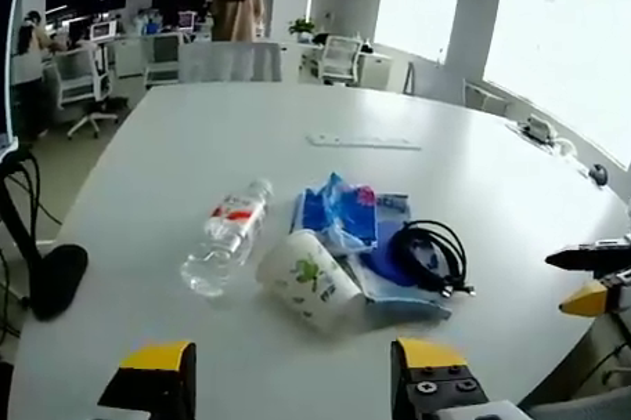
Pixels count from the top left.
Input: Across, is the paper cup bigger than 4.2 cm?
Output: Yes.
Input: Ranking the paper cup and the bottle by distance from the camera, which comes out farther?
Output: The bottle.
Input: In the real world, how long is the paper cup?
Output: 8.3 cm.
